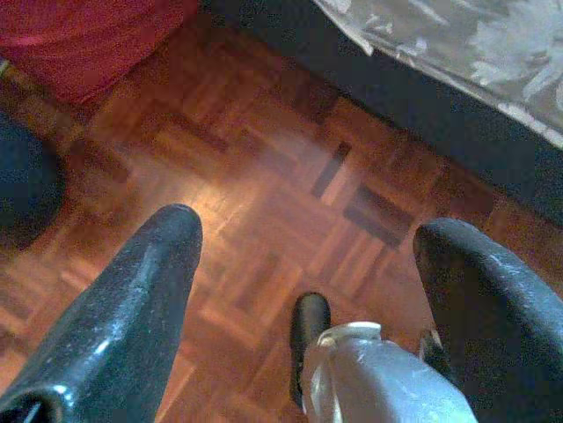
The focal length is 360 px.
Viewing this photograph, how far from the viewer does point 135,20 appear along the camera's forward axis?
1.954 feet

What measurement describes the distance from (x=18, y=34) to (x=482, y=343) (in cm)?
64.6

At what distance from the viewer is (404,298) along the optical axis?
66.2 centimetres

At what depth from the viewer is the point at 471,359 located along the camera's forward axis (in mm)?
74

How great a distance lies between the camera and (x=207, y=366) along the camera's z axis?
2.048ft

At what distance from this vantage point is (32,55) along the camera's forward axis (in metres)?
0.53

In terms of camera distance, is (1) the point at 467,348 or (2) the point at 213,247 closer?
(1) the point at 467,348

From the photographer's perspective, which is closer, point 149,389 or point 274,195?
point 149,389

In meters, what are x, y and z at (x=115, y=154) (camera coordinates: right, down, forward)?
(-0.311, -0.106, 0.667)

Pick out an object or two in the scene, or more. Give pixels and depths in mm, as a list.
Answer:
- parquet floor (264, 177): 675 mm

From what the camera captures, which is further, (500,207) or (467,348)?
(500,207)

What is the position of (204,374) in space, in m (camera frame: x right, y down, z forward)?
(-0.134, 0.289, 0.622)

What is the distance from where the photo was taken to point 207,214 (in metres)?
0.66

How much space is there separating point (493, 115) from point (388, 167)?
221 mm

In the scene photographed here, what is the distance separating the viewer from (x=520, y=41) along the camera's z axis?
0.39 m

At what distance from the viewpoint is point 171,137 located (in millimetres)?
676

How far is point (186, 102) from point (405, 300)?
0.56 metres

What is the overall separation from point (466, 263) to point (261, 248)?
589 millimetres
